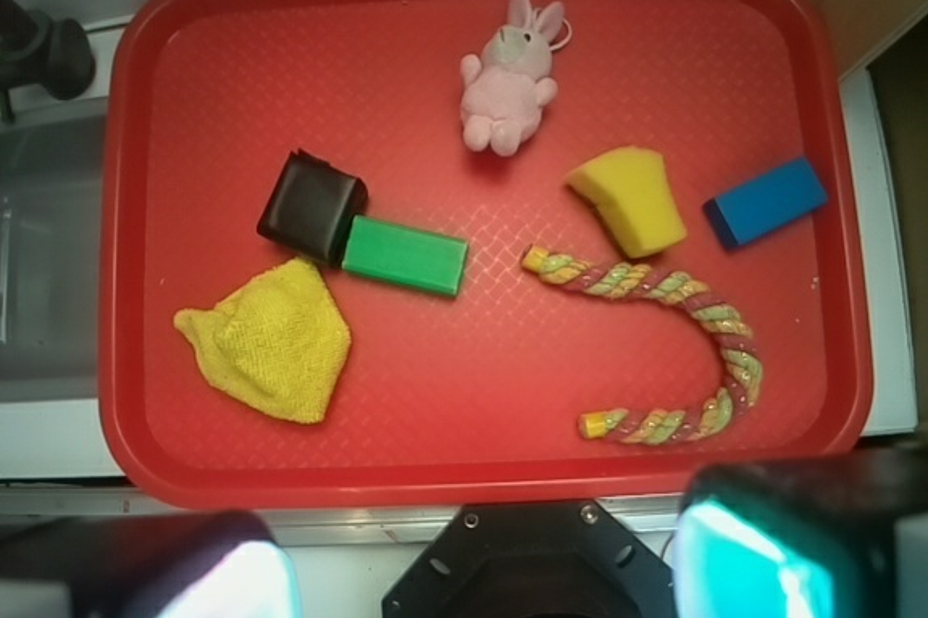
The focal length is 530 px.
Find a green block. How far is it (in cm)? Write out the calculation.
Position in the image: (404, 258)
Edge pixels: (347, 242), (463, 270)
Span in the image = sqrt((463 - 347)**2 + (270 - 242)**2) = 119 px
Real span ~ 6.0 cm
Depth = focal length * real span / span in the image = 530 * 6.0 / 119 = 26.7 cm
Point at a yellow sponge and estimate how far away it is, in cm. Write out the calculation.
Position in the image: (631, 200)
Edge pixels: (606, 152), (656, 251)
Span in the image = sqrt((656 - 606)**2 + (251 - 152)**2) = 111 px
Real span ~ 5.5 cm
Depth = focal length * real span / span in the image = 530 * 5.5 / 111 = 26.3 cm
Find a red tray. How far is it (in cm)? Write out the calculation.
Position in the image: (483, 444)
Edge pixels: (104, 237), (856, 225)
Span in the image = sqrt((856 - 104)**2 + (237 - 225)**2) = 752 px
Real span ~ 39.9 cm
Depth = focal length * real span / span in the image = 530 * 39.9 / 752 = 28.1 cm
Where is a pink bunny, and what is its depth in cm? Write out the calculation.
Position in the image: (510, 76)
Edge pixels: (460, 66), (553, 78)
Span in the image = sqrt((553 - 460)**2 + (78 - 66)**2) = 94 px
Real span ~ 4.8 cm
Depth = focal length * real span / span in the image = 530 * 4.8 / 94 = 27.1 cm
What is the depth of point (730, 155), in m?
0.29
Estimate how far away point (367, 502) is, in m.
0.26
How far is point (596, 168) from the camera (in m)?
0.26
